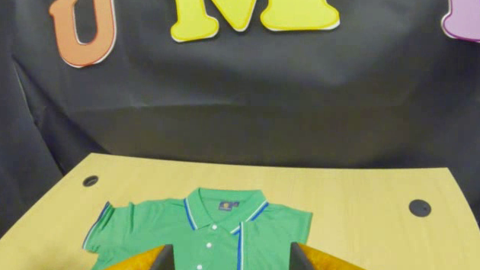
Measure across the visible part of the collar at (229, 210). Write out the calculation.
Real size ≈ 15.6 cm
Edges: (185, 209), (261, 212)
Size in pixels = √((261 − 185)² + (212 − 209)²) = 76 px
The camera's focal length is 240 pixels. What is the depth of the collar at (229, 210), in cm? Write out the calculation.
Distance from the camera = focal length × real size / size in pixels = 240 × 15.6 / 76 = 49.3 cm
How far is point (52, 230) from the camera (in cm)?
44.8
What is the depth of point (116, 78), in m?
0.570
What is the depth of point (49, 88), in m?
0.620
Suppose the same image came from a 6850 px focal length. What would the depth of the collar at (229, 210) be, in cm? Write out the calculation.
Distance from the camera = focal length × real size / size in pixels = 6850 × 15.6 / 76 = 1406.1 cm
